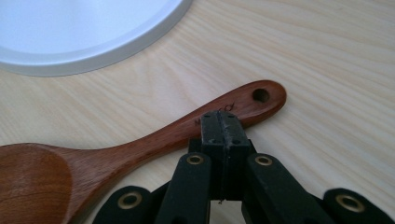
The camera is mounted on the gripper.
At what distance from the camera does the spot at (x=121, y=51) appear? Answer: 0.146 m
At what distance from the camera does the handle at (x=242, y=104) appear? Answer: 0.102 m
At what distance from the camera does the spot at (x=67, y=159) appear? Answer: 0.110 m
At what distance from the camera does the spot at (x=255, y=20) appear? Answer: 0.160 m
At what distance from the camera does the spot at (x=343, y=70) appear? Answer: 0.135 m
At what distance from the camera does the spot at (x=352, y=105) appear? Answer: 0.123 m
